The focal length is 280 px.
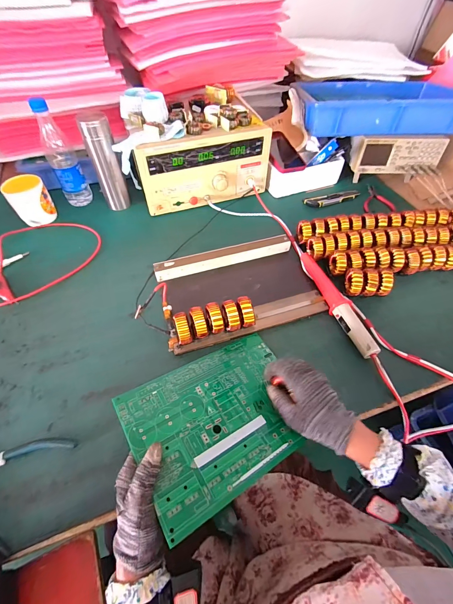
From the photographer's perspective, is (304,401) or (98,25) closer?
(304,401)

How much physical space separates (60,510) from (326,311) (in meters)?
0.495

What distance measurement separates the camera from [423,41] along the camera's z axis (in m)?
1.113

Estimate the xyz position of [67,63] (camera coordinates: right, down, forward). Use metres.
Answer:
(-0.392, -0.588, 0.682)

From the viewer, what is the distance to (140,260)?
2.050ft

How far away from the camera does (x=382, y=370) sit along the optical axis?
17.41 inches

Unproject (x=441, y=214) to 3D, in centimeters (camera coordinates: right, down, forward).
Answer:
(49.2, -19.9, 63.3)

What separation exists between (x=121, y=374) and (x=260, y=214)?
0.475m

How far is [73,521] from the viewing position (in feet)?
1.118

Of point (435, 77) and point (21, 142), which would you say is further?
point (435, 77)

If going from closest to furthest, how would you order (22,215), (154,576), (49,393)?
(154,576)
(49,393)
(22,215)

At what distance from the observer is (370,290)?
52.5 cm

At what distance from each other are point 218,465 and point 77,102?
929 mm

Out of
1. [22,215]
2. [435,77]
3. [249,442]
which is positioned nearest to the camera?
[249,442]

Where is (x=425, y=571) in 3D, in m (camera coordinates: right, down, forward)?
(0.159, 0.216, 0.222)

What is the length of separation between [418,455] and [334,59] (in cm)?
103.1

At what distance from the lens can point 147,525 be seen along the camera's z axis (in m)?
0.290

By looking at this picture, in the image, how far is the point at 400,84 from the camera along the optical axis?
2.713 feet

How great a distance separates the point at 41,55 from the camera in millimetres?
657

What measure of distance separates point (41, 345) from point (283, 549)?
1.673 feet

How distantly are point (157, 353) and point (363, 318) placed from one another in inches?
14.81

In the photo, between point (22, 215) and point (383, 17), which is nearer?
point (22, 215)

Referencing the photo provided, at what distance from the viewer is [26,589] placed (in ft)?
1.080
